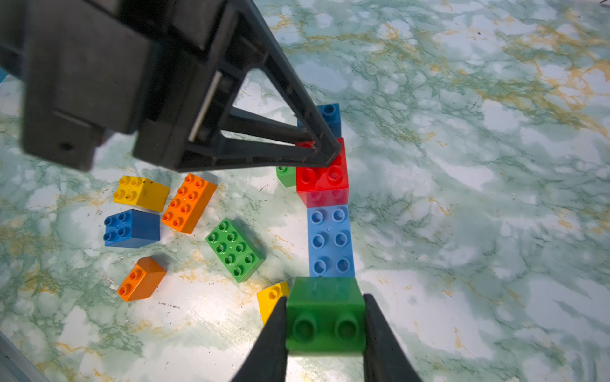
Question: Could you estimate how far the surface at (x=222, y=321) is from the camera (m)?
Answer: About 0.238 m.

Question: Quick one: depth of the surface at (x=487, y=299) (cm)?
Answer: The camera is 20.4 cm from the surface at (x=487, y=299).

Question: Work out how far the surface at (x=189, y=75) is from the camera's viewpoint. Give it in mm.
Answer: Looks like 69 mm.

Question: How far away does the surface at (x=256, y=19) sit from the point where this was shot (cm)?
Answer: I'd say 6.6 cm.

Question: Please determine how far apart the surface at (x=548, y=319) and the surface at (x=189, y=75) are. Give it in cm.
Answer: Estimated: 33.2 cm.

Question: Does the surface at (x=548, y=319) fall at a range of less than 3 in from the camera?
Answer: Nope.

